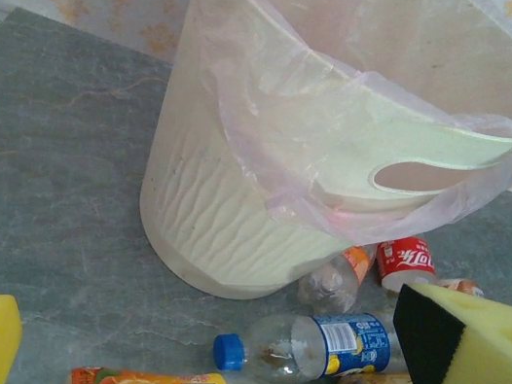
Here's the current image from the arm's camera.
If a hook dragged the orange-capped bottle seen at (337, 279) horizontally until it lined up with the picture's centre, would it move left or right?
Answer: left
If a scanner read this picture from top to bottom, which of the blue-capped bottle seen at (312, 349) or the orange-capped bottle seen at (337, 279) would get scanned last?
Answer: the blue-capped bottle
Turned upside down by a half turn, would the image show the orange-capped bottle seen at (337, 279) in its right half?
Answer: no
